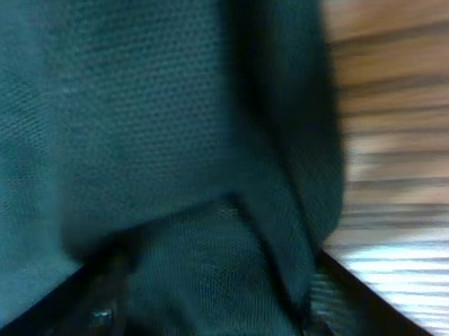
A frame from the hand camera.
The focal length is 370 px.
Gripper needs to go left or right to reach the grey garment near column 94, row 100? Left, I think.
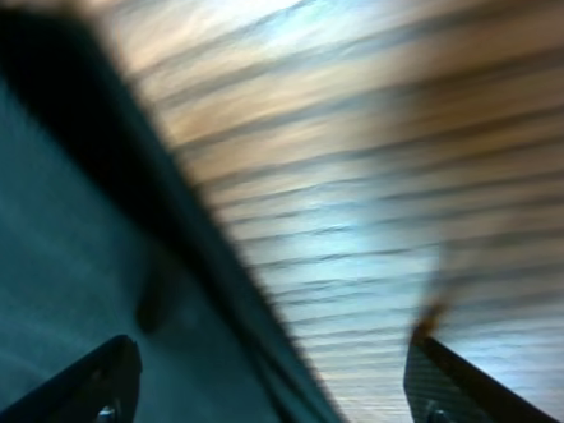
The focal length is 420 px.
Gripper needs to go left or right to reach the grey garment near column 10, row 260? Left, I think.
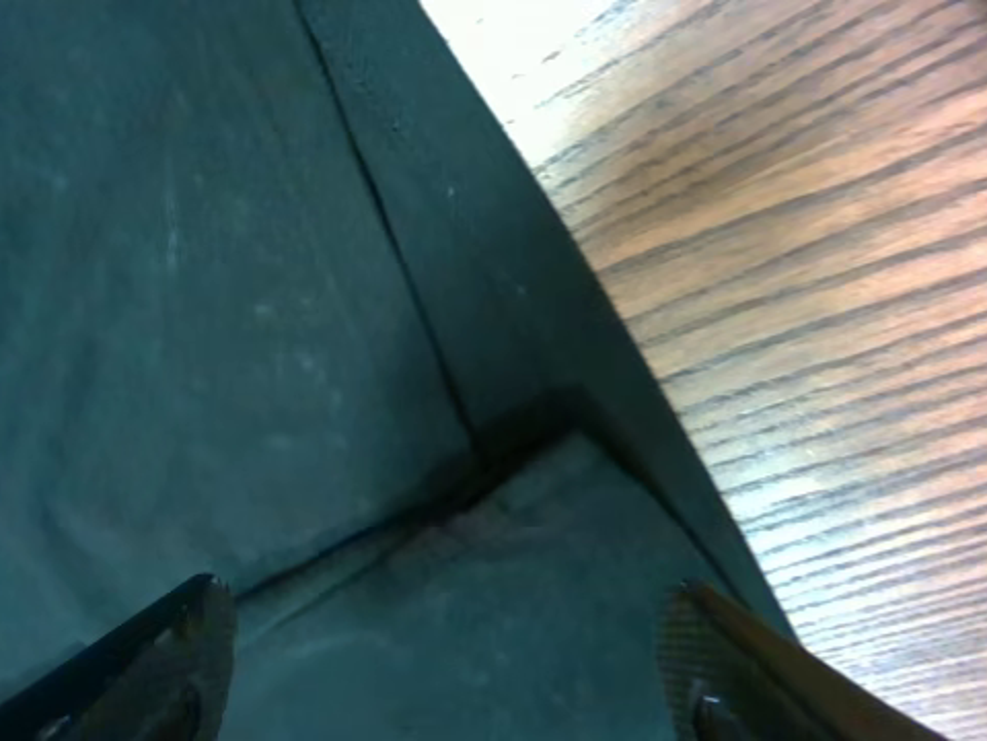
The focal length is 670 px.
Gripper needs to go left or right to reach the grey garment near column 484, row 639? Right, I think.
